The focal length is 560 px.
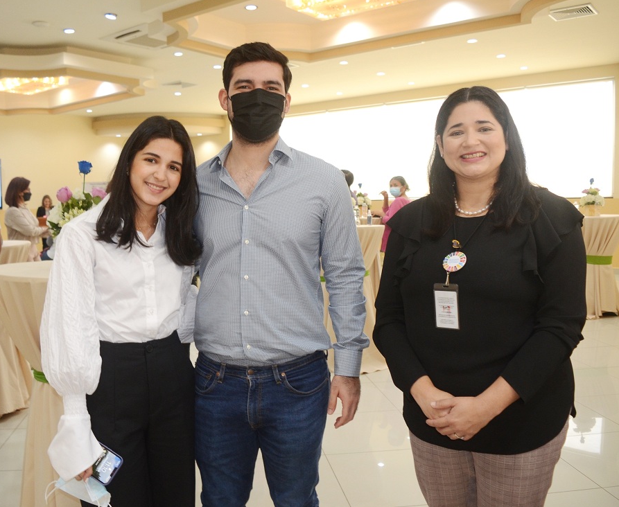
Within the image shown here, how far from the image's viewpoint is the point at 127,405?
1561mm

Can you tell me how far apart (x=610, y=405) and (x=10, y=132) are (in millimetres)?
14018

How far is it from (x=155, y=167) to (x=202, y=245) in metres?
0.28

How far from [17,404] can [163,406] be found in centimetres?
280

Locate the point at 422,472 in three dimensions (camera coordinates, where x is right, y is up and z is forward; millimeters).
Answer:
(326, -633, 1610)

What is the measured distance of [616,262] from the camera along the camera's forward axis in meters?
10.3

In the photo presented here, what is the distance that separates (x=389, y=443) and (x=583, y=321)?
6.95 feet

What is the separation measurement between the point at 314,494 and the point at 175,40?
6952mm

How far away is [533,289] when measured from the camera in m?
1.43

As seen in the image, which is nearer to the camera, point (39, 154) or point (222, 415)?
point (222, 415)

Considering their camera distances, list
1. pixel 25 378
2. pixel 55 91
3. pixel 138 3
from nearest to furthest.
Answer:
pixel 25 378 < pixel 138 3 < pixel 55 91

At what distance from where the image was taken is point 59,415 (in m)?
2.13

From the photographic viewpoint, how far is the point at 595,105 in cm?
1067

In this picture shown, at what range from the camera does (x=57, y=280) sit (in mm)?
1472

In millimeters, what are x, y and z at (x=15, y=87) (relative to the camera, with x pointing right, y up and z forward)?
(-6024, 3403, 11476)

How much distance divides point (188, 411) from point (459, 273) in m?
0.90

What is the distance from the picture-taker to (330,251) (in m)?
1.76

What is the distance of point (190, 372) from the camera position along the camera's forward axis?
1.71m

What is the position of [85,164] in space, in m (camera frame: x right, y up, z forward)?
(-1.05, 0.42, 2.63)

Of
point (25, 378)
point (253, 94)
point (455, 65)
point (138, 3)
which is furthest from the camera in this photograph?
point (455, 65)

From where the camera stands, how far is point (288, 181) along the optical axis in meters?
1.73

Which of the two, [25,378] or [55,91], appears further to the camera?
[55,91]

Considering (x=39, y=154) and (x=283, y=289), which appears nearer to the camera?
(x=283, y=289)
